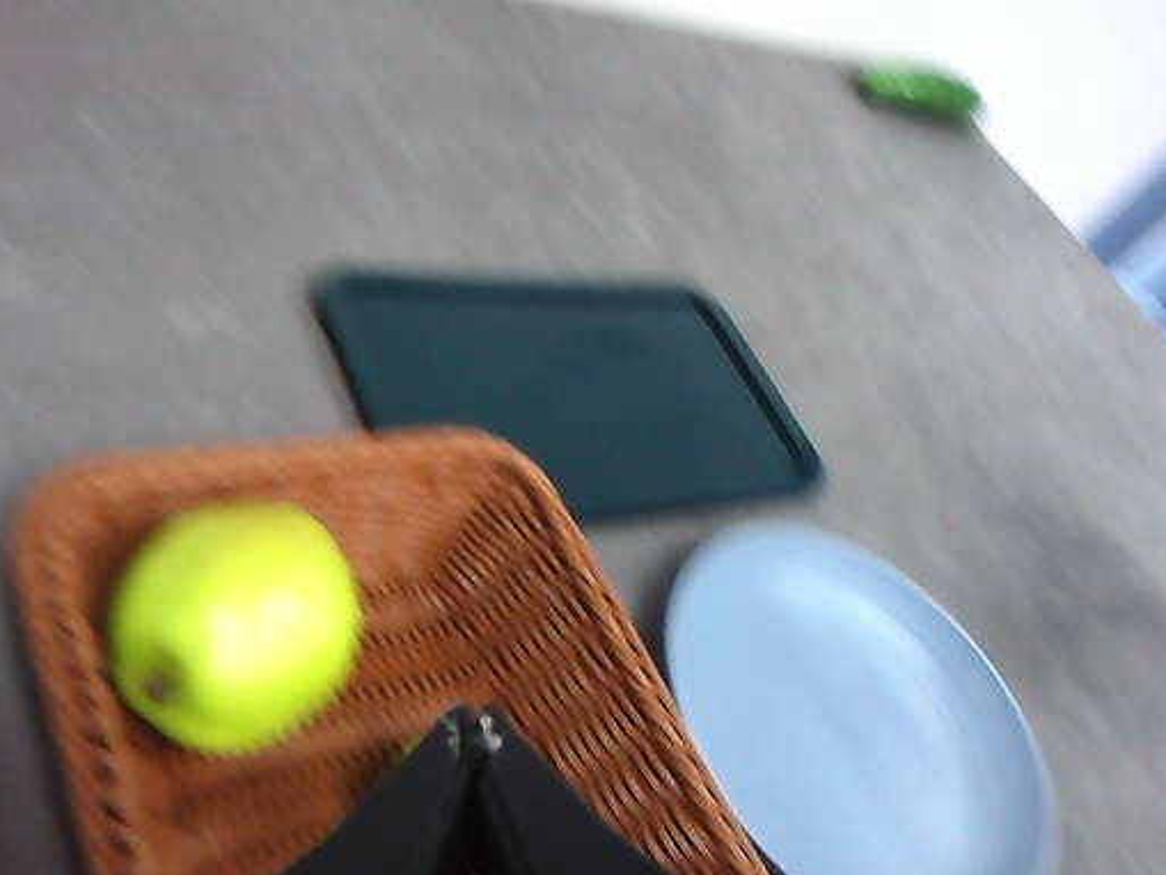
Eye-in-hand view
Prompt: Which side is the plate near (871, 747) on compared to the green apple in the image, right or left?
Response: right

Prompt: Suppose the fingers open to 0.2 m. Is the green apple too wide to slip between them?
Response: no

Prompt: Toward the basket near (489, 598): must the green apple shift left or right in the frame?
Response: right

